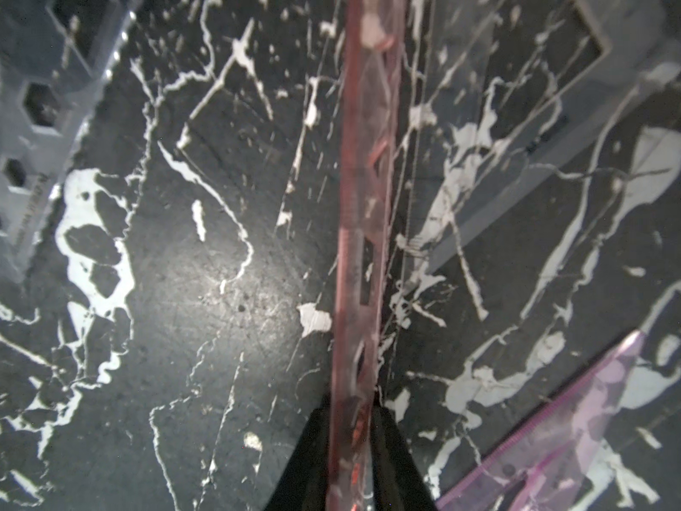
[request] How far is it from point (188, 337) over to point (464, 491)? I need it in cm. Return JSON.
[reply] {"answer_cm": 11.2}
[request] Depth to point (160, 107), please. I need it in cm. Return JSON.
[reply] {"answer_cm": 8.3}
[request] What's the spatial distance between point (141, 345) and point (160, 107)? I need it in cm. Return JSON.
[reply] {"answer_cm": 7.3}
